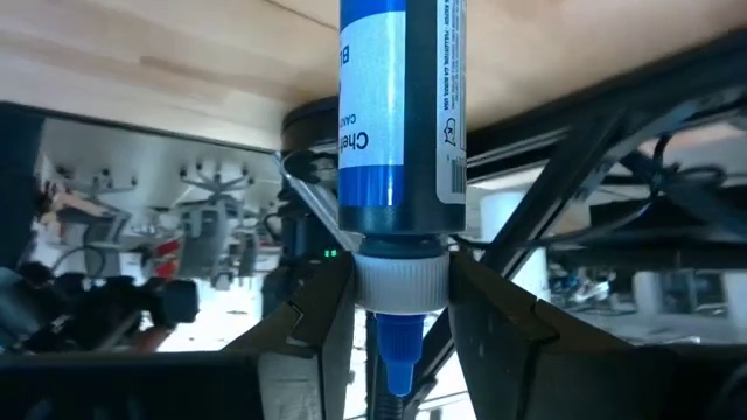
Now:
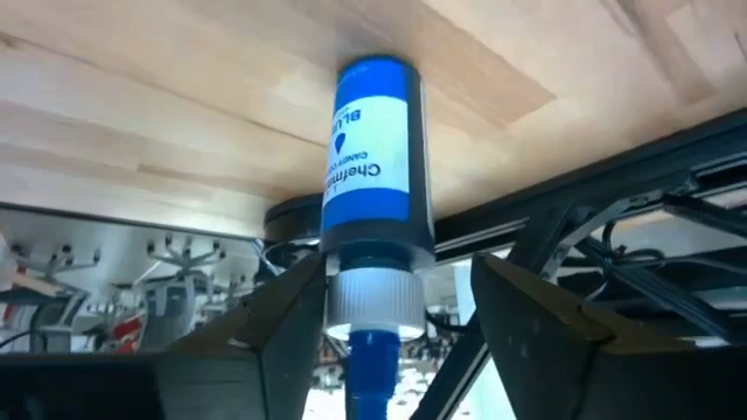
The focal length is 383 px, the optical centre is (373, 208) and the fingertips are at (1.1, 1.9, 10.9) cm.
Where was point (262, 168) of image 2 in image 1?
[276, 63]
